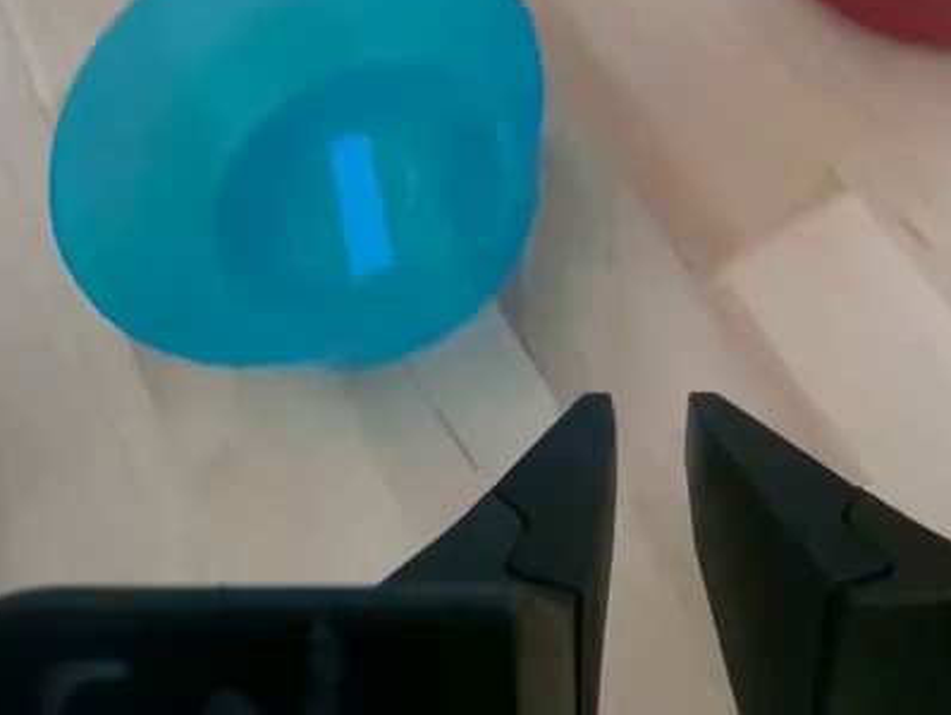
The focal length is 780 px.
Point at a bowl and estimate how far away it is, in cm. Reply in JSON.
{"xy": [297, 149], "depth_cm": 22.7}
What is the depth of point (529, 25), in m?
0.190
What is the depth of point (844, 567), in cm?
6.1
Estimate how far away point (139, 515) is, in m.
0.200
